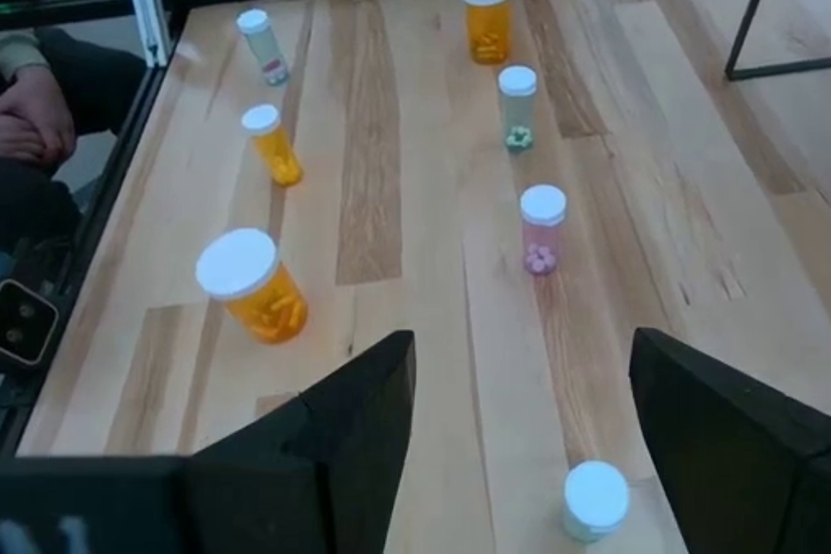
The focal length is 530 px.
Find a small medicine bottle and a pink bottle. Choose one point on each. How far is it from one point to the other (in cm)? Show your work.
Small medicine bottle: at (245, 277), depth ≈ 29.1 cm
Pink bottle: at (543, 200), depth ≈ 31.3 cm
Offset in the image plane ≈ 17.2 cm
Depth offset = 31.3 - 29.1 = 2.2 cm
Distance = √(offset in the image plane² + depth offset²) = √(17.2² + 2.2²) = 17.3 cm
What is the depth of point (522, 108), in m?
0.39
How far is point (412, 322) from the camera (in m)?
0.34
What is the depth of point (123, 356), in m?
0.34
